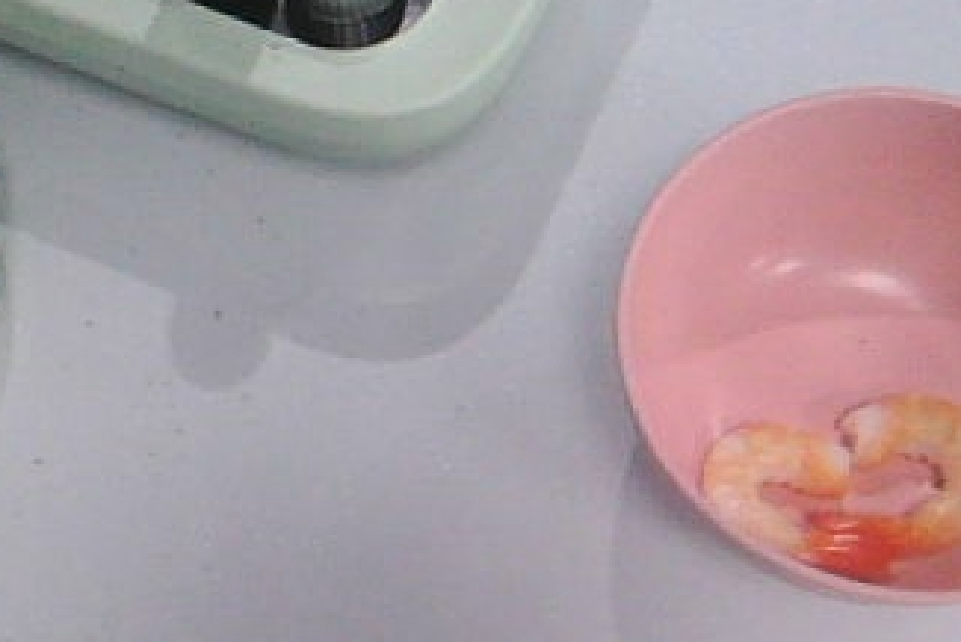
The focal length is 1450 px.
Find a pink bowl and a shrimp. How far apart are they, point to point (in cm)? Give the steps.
Pink bowl: pixel (861, 247), depth ≈ 40.1 cm
Shrimp: pixel (770, 463), depth ≈ 38.4 cm
Gap in the image plane ≈ 6.6 cm
Depth gap = 40.1 - 38.4 = 1.7 cm
Distance = sqrt(gap in the image plane^2 + depth gap^2) = sqrt(6.6^2 + 1.7^2) = 6.8 cm
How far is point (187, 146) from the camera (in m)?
0.442
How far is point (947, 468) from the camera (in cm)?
38.4
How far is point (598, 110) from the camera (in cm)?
44.3
